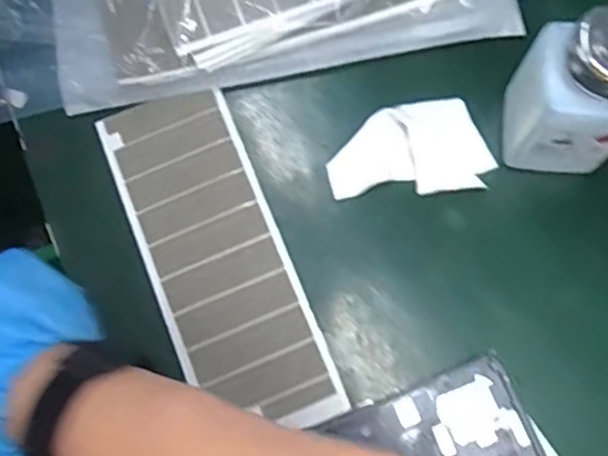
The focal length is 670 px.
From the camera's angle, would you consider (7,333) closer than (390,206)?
Yes

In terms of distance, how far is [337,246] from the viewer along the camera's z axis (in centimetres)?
39.5

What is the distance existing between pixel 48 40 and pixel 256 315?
0.213 metres

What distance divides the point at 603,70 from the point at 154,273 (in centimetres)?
25.7

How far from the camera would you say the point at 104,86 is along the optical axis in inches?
15.83

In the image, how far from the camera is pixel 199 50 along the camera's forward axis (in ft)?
1.307

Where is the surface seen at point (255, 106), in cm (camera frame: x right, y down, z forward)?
(-3.0, -7.5, 41.5)

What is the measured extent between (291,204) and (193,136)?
7.4 cm

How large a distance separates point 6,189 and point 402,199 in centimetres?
56.7

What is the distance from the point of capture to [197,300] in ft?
1.274

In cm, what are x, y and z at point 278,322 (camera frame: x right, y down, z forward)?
(-1.5, 5.4, 38.4)

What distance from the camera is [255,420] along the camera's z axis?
0.272m

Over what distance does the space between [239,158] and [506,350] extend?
0.189m

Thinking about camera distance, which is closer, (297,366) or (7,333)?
(7,333)

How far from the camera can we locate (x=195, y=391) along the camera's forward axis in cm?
27.9

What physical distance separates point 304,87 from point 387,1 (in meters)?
0.071

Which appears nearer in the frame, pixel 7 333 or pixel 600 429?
pixel 7 333

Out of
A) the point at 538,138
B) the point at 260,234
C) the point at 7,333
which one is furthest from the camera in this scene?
the point at 260,234

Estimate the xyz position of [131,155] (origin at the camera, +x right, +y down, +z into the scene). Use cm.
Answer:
(-10.6, -4.4, 41.0)

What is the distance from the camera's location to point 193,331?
15.13 inches

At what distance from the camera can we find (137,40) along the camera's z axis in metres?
0.384

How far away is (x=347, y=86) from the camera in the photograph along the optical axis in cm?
41.5

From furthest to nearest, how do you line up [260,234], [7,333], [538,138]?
[260,234], [538,138], [7,333]
